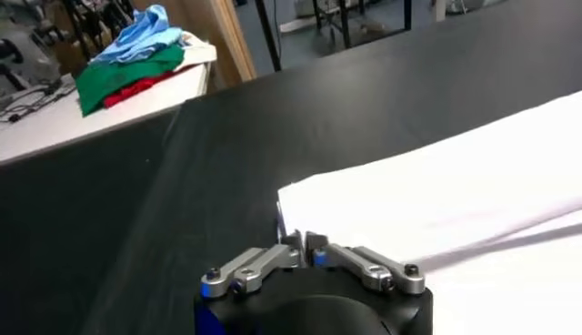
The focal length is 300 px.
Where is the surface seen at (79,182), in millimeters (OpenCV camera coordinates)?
(-338, 22, 472)

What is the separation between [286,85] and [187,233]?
12.75 inches

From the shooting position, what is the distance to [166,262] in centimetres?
30.1

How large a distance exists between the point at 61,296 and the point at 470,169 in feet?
1.411

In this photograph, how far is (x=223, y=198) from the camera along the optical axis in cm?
35.2

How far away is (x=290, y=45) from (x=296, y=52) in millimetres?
213

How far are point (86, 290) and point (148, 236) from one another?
0.076m

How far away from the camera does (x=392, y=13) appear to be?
3.007 m

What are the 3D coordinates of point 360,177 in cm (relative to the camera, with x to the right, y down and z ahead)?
(6.9, 0.8, 29.9)

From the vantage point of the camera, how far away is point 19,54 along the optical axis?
1.986m

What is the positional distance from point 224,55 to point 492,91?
0.833 metres

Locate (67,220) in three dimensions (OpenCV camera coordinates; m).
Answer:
(-0.305, 0.071, 0.404)

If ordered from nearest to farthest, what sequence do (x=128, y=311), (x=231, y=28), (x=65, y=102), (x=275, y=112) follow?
(x=128, y=311), (x=275, y=112), (x=65, y=102), (x=231, y=28)

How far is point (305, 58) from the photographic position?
104.82 inches

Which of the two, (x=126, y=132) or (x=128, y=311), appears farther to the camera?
(x=126, y=132)

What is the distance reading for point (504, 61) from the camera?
0.417m

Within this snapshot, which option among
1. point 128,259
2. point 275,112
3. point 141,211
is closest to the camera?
point 128,259

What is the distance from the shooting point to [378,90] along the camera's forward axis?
44.6cm

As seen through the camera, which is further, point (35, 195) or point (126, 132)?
point (126, 132)

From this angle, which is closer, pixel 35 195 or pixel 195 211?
pixel 195 211

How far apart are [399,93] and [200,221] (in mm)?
319

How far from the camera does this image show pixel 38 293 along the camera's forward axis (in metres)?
0.318

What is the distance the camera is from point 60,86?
37.41 inches
